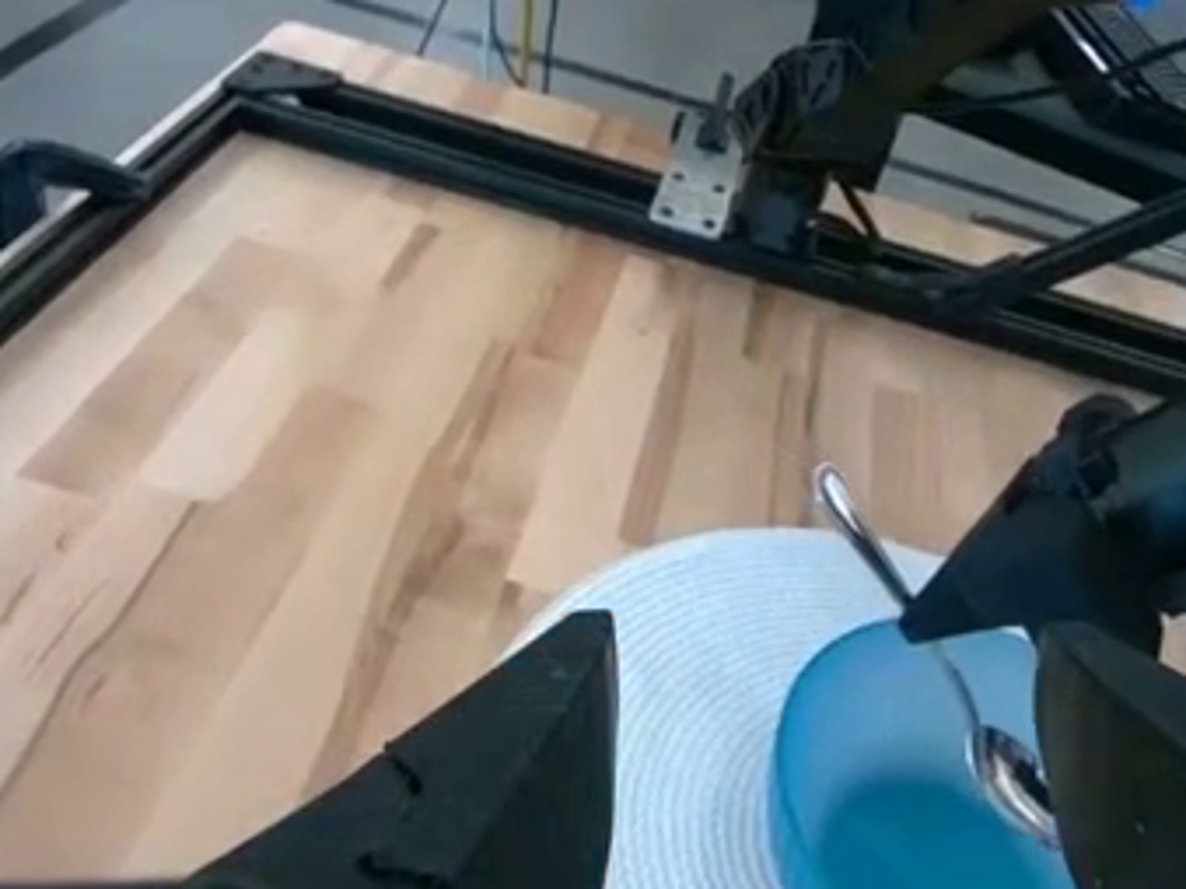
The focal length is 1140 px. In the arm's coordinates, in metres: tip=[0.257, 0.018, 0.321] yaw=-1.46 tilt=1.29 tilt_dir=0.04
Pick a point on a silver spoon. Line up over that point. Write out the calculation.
Silver spoon: at (1002, 761)
Spot straight below the gripper: below the image
Gap right in the image ~ 0.158 m
Gap up in the image ~ 0.211 m
Image right, in the arm's axes = (cos(yaw), sin(yaw)) = (cos(-1.46), sin(-1.46)) = (0.111, -0.994)
Image up, in the arm's axes = (-sin(yaw), cos(yaw)) = (0.994, 0.111)
Move = gap right * image right + gap up * image up = 0.158 * (0.111, -0.994) + 0.211 * (0.994, 0.111) = (0.227, -0.134) m
Target = tip + move = (0.257, 0.018) + (0.227, -0.134) = (0.484, -0.116) m
Distance to move = sqrt(0.227**2 + (-0.134)**2) = 0.264 m
Lined up to begin with (within 0.02 m)? 0.264 >= 0.02, so no
